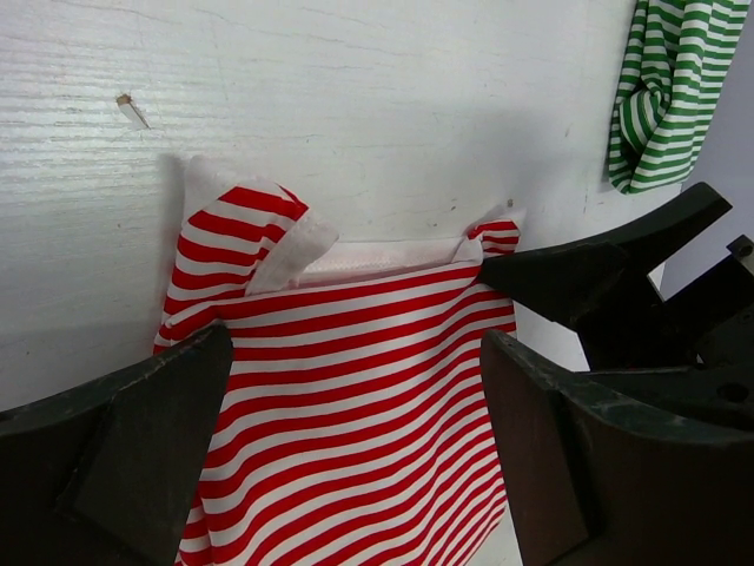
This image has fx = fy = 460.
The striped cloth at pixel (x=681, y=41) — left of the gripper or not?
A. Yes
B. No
B
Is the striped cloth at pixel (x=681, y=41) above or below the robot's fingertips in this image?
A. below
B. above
B
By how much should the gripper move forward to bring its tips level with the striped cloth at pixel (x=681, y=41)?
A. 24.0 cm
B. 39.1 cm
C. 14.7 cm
A
